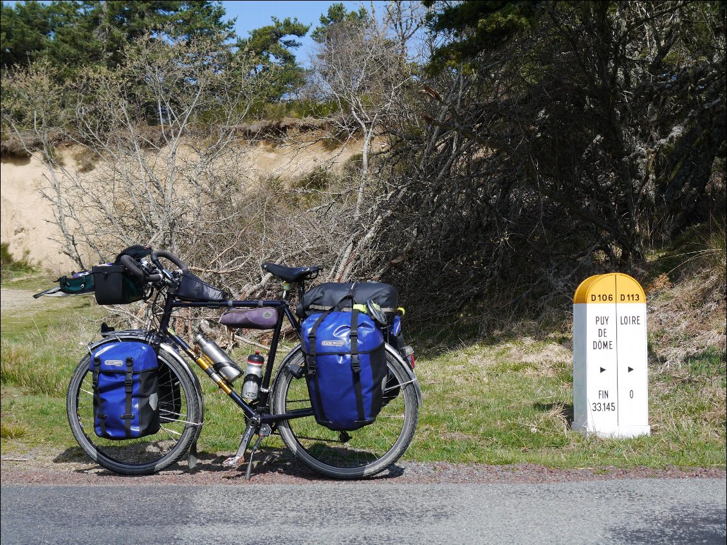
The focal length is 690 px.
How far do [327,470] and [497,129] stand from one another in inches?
270

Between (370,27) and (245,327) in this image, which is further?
(370,27)

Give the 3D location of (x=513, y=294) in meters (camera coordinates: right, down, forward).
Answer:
(2.22, 0.32, 10.12)

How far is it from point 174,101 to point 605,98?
8598mm

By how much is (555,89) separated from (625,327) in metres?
5.33

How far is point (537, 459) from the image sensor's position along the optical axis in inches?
179

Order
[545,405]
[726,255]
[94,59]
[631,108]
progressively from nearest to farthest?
[545,405] < [726,255] < [631,108] < [94,59]

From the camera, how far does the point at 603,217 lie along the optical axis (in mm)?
10227

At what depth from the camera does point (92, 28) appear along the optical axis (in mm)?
24469

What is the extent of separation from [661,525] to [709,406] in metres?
2.37

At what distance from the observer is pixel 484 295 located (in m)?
10.5

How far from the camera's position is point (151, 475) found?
442 cm

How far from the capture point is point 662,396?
579cm

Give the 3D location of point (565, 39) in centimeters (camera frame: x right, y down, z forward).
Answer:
(276, -318, 937)

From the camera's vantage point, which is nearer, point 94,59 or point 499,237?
point 499,237

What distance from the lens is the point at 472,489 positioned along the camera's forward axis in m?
3.93

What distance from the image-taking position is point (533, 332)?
8883 mm

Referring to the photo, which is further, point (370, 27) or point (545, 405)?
point (370, 27)

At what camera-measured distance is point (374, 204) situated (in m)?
10.5

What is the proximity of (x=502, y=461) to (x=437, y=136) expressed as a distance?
652 cm

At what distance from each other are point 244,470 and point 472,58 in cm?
651

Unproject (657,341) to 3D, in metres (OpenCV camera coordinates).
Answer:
(3.14, 0.74, 7.32)

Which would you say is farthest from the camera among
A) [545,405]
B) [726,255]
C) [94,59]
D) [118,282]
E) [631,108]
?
[94,59]
